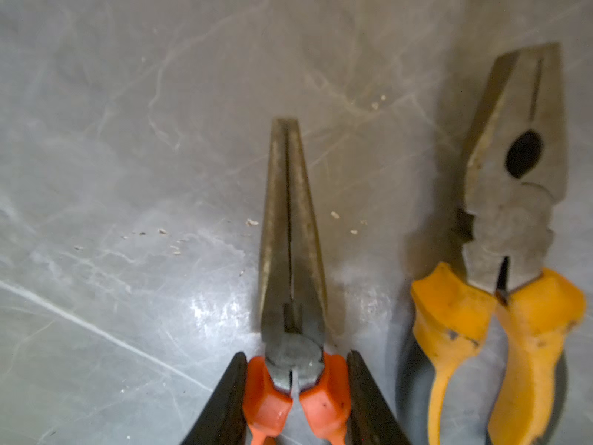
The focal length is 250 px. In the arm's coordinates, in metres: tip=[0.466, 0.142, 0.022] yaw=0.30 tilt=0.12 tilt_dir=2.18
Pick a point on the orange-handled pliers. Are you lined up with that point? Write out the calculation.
Orange-handled pliers: at (340, 394)
Going straight down, the gripper lands at: (293, 366)
Gap right in the image ~ 0.015 m
Gap up in the image ~ 0.010 m, ignoring height (the point only appears below the landing spot because of the viewpoint)
Image right, in the arm's axes = (cos(yaw), sin(yaw)) = (cos(0.30), sin(0.30)) = (0.955, 0.296)
Image up, in the arm's axes = (-sin(yaw), cos(yaw)) = (-0.296, 0.955)
Move = gap right * image right + gap up * image up = 0.015 * (0.955, 0.296) + 0.010 * (-0.296, 0.955) = (0.011, 0.014) m
Goal = tip + move = (0.466, 0.142) + (0.011, 0.014) = (0.477, 0.156) m
Length of the move = sqrt(0.011**2 + 0.014**2) = 0.018 m
Lined up (within 0.02 m)? 0.018 < 0.02, so yes
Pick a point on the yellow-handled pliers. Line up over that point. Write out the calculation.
Yellow-handled pliers: at (515, 145)
Going straight down, the gripper lands at: (293, 366)
Gap right in the image ~ 0.058 m
Gap up in the image ~ 0.076 m
Image right, in the arm's axes = (cos(yaw), sin(yaw)) = (cos(0.30), sin(0.30)) = (0.955, 0.296)
Image up, in the arm's axes = (-sin(yaw), cos(yaw)) = (-0.296, 0.955)
Move = gap right * image right + gap up * image up = 0.058 * (0.955, 0.296) + 0.076 * (-0.296, 0.955) = (0.033, 0.090) m
Goal = tip + move = (0.466, 0.142) + (0.033, 0.090) = (0.499, 0.232) m
Length of the move = sqrt(0.033**2 + 0.090**2) = 0.096 m
Already lined up (within 0.02 m)? 0.096 >= 0.02, so no
